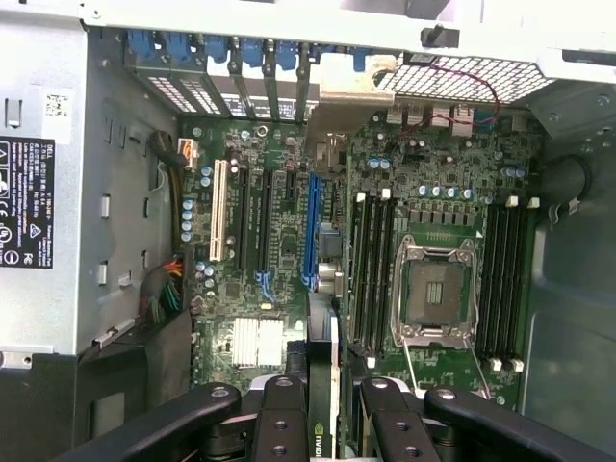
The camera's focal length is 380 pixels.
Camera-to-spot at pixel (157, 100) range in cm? The spot at pixel (157, 100) has a depth from the camera of 27.6 cm.
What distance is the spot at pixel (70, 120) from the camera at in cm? The distance from the camera to the spot at pixel (70, 120) is 18.5 cm.
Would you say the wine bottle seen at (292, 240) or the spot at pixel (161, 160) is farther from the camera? No wine bottle in view, so I can't say.
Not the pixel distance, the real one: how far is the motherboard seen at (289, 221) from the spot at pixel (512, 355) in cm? The vector from the motherboard seen at (289, 221) to the spot at pixel (512, 355) has a length of 23.8 cm.
